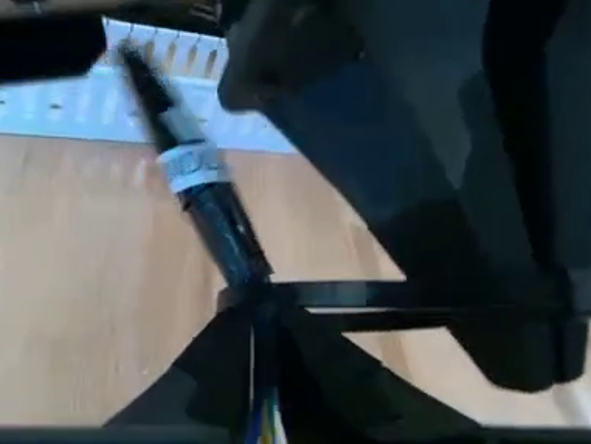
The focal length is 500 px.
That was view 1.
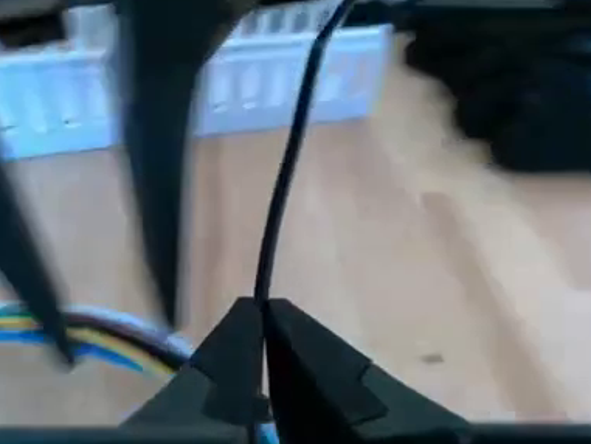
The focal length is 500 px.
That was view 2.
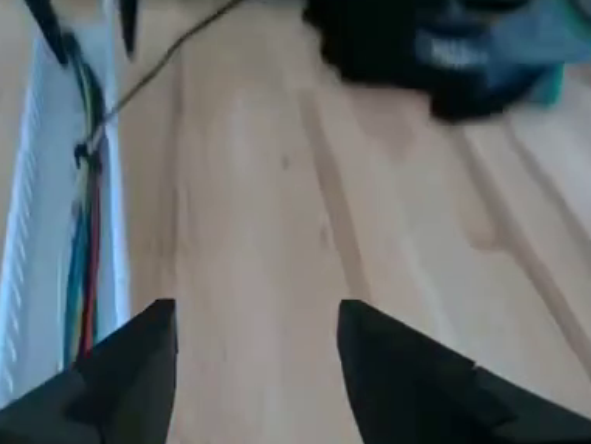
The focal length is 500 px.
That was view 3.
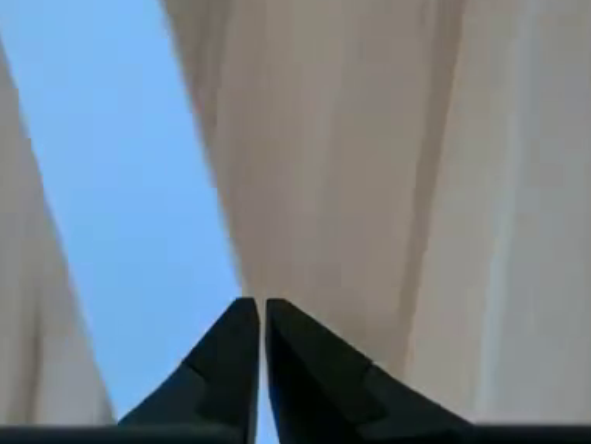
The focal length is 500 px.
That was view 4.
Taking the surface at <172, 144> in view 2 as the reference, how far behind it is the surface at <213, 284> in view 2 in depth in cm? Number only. 8.2
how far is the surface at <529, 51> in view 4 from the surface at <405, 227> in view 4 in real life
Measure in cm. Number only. 10.4
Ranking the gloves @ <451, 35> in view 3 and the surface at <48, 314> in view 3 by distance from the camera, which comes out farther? gloves @ <451, 35> in view 3
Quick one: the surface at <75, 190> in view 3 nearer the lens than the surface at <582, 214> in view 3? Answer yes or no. Yes
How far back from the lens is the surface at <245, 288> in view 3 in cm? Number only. 27.1
